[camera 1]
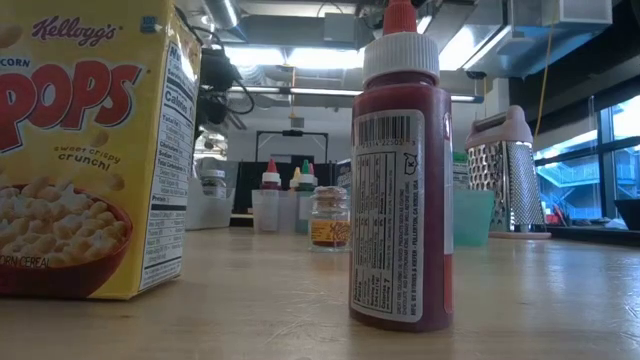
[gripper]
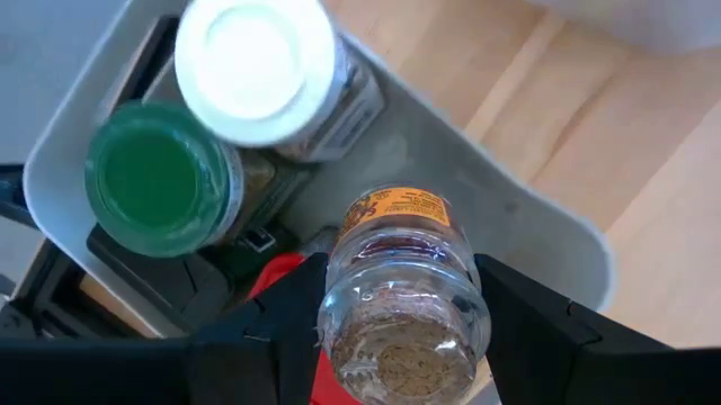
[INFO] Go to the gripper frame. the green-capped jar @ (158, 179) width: 0.048 m
